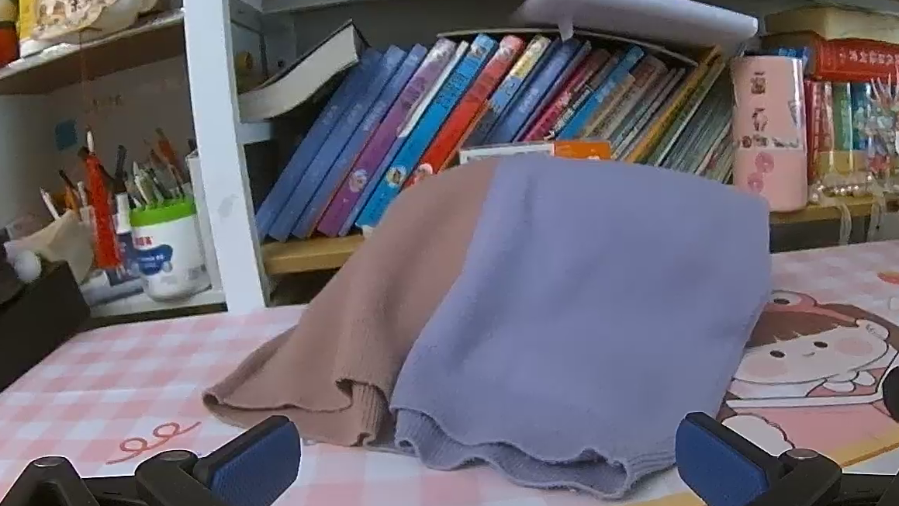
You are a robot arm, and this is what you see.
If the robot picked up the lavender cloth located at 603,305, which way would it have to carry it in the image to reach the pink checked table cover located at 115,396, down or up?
down
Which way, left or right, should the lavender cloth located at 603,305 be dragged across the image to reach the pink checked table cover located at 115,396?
left
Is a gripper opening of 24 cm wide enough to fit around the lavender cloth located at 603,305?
Yes
